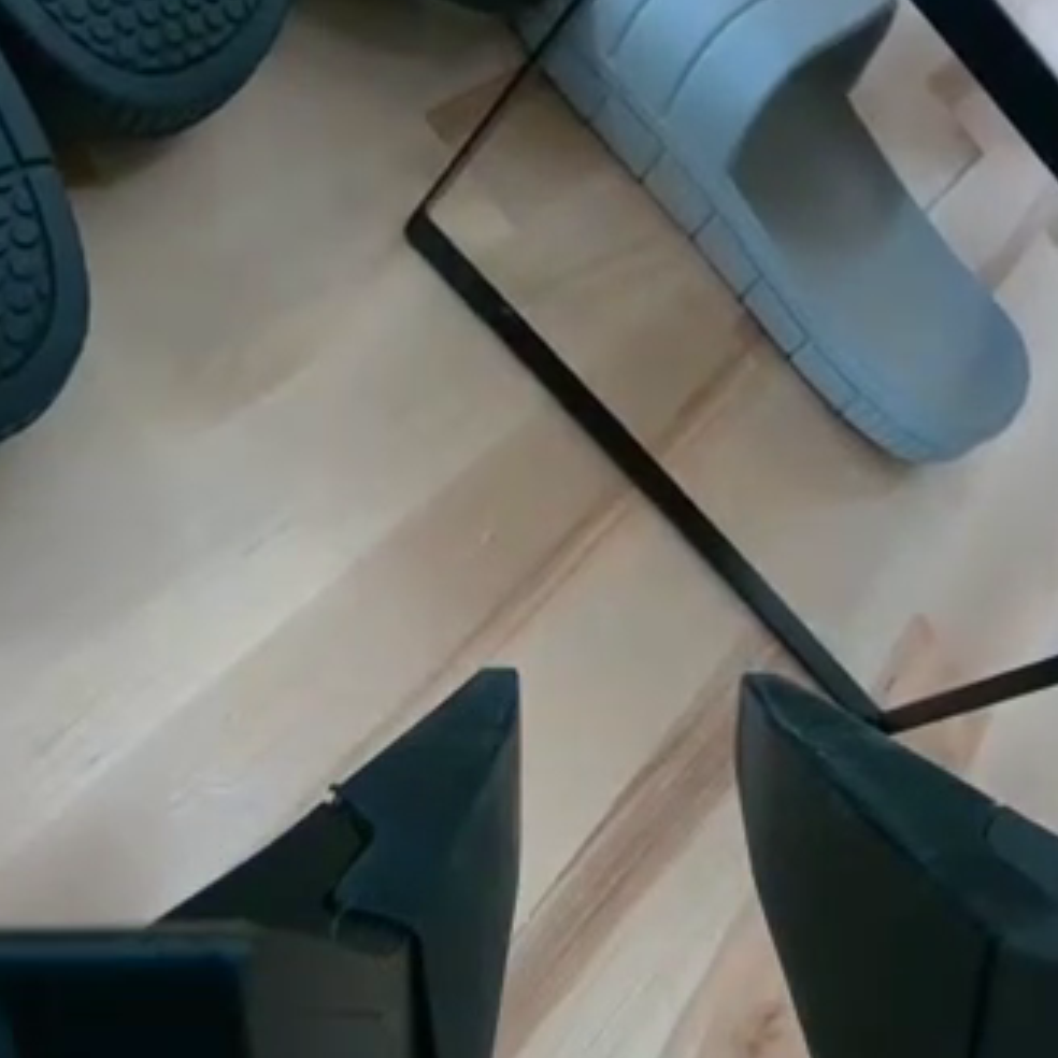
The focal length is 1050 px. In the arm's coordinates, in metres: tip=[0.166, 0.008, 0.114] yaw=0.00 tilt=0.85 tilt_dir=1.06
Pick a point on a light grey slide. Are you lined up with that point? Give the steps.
Light grey slide: pixel (711, 53)
Going straight down, the gripper lands at: (287, 822)
Error right in the picture ≈ 0.098 m
Error up in the picture ≈ 0.221 m
Picture right, in the arm's axes = (cos(yaw), sin(yaw)) = (cos(0.00), sin(0.00)) = (1.000, 0.000)
Picture up, in the arm's axes = (-sin(yaw), cos(yaw)) = (0.000, 1.000)
Move = error right × picture right + error up × picture up = 0.098 × (1.000, 0.000) + 0.221 × (0.000, 1.000) = (0.098, 0.221) m
New position = tip + move = (0.166, 0.008) + (0.098, 0.221) = (0.264, 0.229) m
Length of the move = √(0.098² + 0.221²) = 0.242 m
Lined up (within 0.02 m)? 0.242 ≥ 0.02, so no
